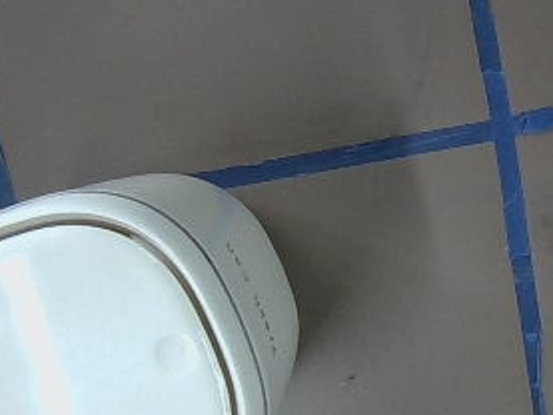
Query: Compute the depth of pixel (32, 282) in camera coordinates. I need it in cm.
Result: 33.1 cm
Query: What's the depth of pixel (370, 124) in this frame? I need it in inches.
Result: 17.3 in
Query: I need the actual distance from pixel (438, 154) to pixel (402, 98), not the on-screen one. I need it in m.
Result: 0.031 m
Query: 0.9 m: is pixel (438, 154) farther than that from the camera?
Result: nope
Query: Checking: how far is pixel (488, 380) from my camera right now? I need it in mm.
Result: 449 mm
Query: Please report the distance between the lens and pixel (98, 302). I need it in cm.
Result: 32.9 cm
